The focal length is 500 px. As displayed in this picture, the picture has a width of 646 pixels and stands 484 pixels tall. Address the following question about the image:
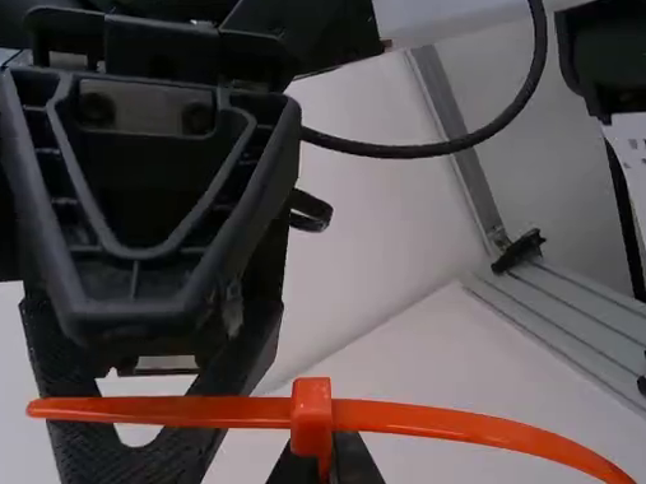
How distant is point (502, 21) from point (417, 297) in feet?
2.544

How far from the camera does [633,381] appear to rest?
57.3cm

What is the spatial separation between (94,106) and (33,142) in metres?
0.025

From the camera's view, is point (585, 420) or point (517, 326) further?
point (517, 326)

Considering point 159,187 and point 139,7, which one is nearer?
point 159,187

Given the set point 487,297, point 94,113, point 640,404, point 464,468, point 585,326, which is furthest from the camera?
point 487,297

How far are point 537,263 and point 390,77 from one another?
0.405 metres

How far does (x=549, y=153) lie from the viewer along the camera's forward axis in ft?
3.129

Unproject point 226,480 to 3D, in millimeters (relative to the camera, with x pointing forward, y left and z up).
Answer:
(798, 160, -393)

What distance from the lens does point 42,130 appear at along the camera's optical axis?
91mm

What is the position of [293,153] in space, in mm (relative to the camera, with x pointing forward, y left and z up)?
(121, 7, 21)

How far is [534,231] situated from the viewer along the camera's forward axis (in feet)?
2.863

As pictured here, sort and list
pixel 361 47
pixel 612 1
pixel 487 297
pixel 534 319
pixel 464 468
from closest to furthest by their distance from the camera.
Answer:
pixel 361 47 → pixel 612 1 → pixel 464 468 → pixel 534 319 → pixel 487 297

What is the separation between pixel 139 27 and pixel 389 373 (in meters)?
0.777

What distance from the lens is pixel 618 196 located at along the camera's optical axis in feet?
2.712

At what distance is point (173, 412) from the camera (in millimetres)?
88

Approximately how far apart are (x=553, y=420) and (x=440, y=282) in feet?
1.383

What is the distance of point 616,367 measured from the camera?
1.975ft

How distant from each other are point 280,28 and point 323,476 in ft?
0.542

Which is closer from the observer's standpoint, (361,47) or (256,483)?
(361,47)

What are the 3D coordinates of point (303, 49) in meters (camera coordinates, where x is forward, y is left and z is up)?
(0.197, 0.008, 0.075)

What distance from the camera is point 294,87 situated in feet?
2.736

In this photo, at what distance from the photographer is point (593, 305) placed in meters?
0.703
